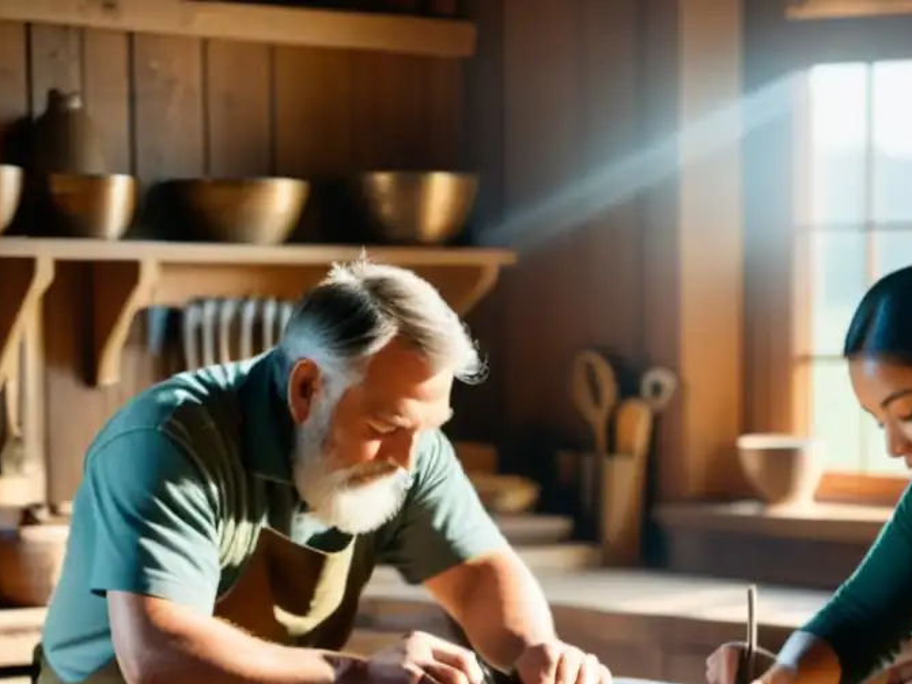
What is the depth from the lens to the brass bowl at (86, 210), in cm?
487.9
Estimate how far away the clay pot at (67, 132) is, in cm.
491.0
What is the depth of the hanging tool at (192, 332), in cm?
521.9
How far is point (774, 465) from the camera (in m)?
5.14
